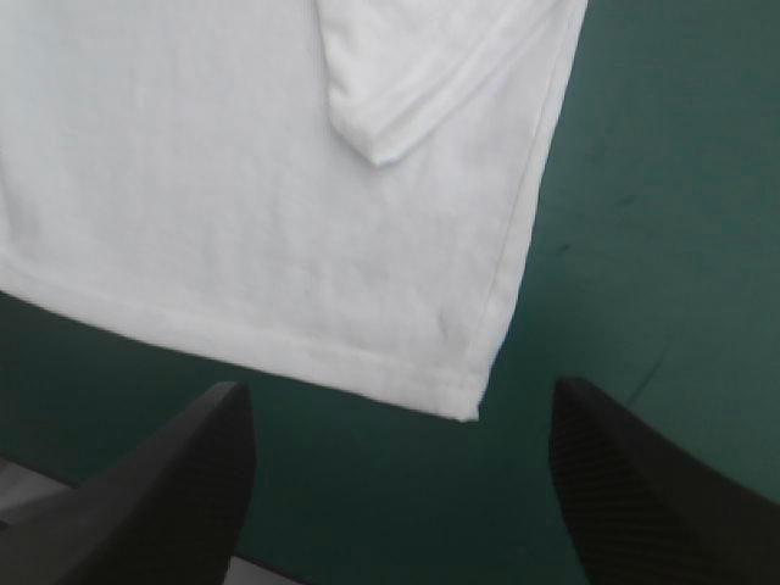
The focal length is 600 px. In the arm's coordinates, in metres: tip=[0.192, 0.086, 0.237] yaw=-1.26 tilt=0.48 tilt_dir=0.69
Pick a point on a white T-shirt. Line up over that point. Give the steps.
White T-shirt: at (288, 188)
Going straight down, the gripper lands at: (451, 364)
Error right in the image ~ -0.078 m
Error up in the image ~ 0.080 m
Image right, in the arm's axes = (cos(yaw), sin(yaw)) = (cos(-1.26), sin(-1.26)) = (0.306, -0.952)
Image up, in the arm's axes = (-sin(yaw), cos(yaw)) = (0.952, 0.306)
Move = error right * image right + error up * image up = -0.078 * (0.306, -0.952) + 0.080 * (0.952, 0.306) = (0.052, 0.099) m
New position = tip + move = (0.192, 0.086) + (0.052, 0.099) = (0.244, 0.185) m
Length of the move = sqrt(0.052**2 + 0.099**2) = 0.112 m
Lined up before moving (within 0.02 m)? 0.112 >= 0.02, so no
